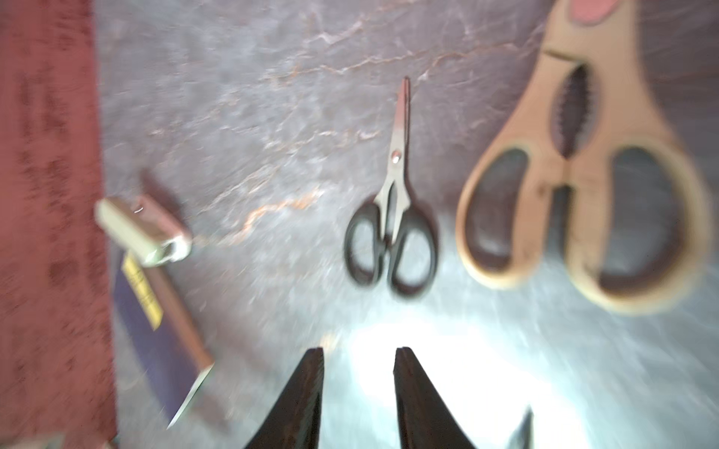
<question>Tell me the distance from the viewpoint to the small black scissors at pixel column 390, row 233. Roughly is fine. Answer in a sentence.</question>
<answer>The small black scissors at pixel column 390, row 233 sits 0.16 metres from the camera.</answer>
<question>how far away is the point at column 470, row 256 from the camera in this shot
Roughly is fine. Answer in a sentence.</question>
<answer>The point at column 470, row 256 is at a depth of 0.13 metres.</answer>
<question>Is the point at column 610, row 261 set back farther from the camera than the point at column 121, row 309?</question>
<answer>No</answer>
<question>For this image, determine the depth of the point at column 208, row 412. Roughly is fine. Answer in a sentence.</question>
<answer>From the viewpoint of this photo, the point at column 208, row 412 is 0.28 metres away.</answer>
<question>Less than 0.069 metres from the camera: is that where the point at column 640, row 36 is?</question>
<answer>No</answer>
